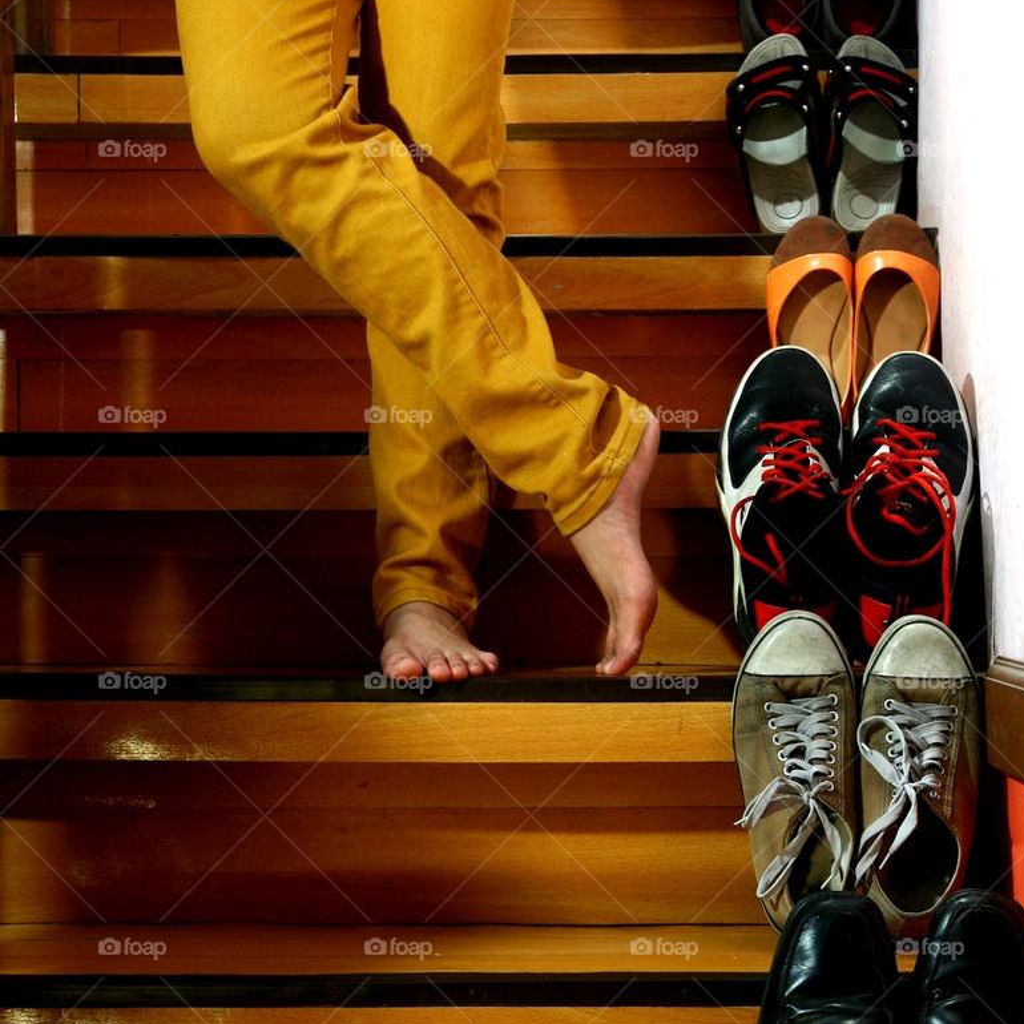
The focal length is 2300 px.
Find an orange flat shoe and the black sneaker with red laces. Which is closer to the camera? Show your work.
Orange flat shoe: pixel (814, 295), depth ≈ 185.0 cm
Black sneaker with red laces: pixel (782, 487), depth ≈ 163.6 cm
Comparison: 163.6 < 185.0
Closer: black sneaker with red laces
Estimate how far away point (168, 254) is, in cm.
187.7
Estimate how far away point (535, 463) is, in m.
1.617
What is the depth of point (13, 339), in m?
1.907
